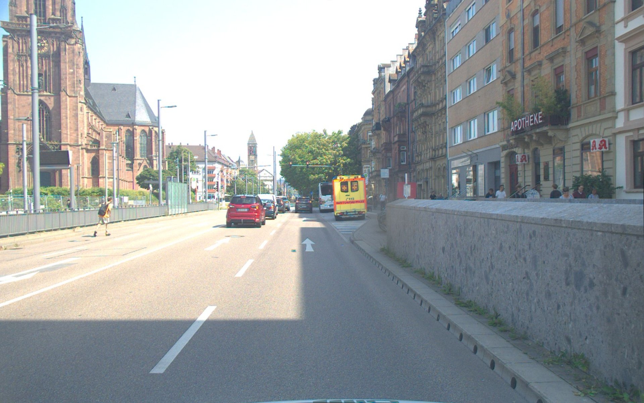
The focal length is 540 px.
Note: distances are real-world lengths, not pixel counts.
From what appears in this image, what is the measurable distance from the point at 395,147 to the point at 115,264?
5904 centimetres

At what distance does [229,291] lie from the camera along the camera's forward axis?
360 inches

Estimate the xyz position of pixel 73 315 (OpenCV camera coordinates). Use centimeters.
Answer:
(-334, 147, 712)

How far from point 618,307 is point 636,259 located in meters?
0.43

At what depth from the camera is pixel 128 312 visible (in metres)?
7.37

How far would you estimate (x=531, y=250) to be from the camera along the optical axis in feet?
18.1

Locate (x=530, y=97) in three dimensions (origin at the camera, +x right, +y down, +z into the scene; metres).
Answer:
(10.36, -4.91, 27.66)

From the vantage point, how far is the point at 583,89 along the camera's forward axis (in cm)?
2563

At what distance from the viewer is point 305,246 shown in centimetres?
1762

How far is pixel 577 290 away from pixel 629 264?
83cm

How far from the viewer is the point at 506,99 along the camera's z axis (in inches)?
1373

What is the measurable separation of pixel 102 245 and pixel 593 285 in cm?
1729

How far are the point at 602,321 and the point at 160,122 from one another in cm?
4193

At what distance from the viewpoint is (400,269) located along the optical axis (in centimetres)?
1108

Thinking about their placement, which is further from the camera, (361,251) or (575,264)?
(361,251)

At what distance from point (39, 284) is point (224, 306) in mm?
4240

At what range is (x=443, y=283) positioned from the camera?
29.6 ft

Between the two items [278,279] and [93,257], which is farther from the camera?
[93,257]

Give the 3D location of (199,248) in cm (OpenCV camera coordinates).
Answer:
(-393, 145, 1663)

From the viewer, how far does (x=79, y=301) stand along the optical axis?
8100 mm

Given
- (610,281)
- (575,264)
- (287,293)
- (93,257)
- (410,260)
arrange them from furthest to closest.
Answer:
(93,257)
(410,260)
(287,293)
(575,264)
(610,281)

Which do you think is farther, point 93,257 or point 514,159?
point 514,159

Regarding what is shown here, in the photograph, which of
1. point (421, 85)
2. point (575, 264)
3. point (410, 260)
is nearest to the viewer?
point (575, 264)
